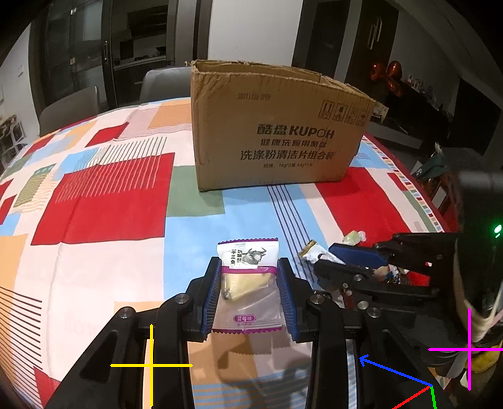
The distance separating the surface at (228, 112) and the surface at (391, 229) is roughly two hundred eighty-one millimetres.
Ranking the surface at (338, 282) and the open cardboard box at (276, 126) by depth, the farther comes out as the open cardboard box at (276, 126).
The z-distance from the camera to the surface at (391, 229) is two hundred forty-two millimetres.
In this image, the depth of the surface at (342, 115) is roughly one hundred ninety-two millimetres.
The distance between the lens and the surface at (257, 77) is one hundred forty-four millimetres.
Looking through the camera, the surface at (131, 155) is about two hundred ninety-one millimetres away.
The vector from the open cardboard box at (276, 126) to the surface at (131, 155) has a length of two hundred sixty-one millimetres.
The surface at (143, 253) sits one hundred eighty millimetres from the camera.
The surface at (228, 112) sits one hundred sixty-eight millimetres from the camera.
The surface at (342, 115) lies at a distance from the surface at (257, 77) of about one hundred sixteen millimetres.
